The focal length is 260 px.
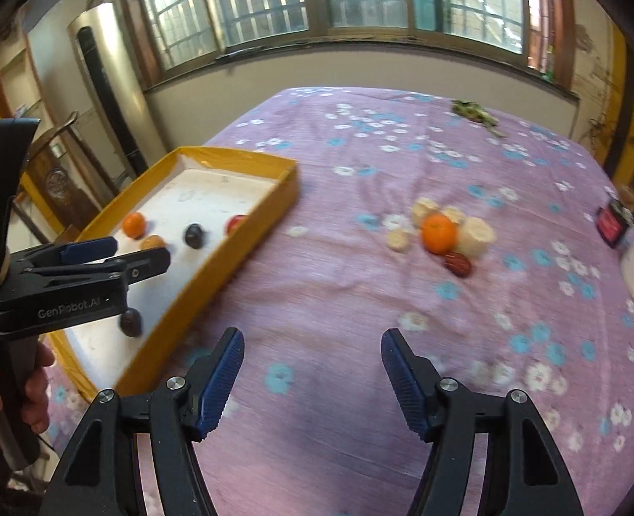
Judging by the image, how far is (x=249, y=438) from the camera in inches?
5.54

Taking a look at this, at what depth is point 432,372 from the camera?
8.0 centimetres

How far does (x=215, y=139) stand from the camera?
17.90 inches

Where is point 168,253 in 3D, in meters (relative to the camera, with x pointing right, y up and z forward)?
(-0.102, 0.004, 0.157)

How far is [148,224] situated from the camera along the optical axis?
0.295 m

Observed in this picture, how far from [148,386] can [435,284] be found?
0.253m

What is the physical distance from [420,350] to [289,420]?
10.5cm

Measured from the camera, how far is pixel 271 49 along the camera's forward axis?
3.380ft

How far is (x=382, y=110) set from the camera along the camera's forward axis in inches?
17.99

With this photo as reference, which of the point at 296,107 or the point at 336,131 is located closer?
the point at 336,131

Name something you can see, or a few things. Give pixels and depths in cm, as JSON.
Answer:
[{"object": "flowered purple cloth", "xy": [354, 304], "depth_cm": 20.0}, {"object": "red date", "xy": [458, 264], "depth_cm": 19.6}, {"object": "tray", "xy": [210, 274], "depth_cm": 20.0}]

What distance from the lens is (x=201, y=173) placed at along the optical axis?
35.4 cm

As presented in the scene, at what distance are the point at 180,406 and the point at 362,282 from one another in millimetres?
170

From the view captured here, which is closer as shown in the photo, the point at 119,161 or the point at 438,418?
the point at 438,418

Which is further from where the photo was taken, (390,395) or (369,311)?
(369,311)

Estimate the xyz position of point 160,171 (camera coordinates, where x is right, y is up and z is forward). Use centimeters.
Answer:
(-24.1, 13.5, 33.1)

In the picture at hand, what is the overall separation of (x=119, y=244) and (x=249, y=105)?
1399 millimetres

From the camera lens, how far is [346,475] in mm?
119
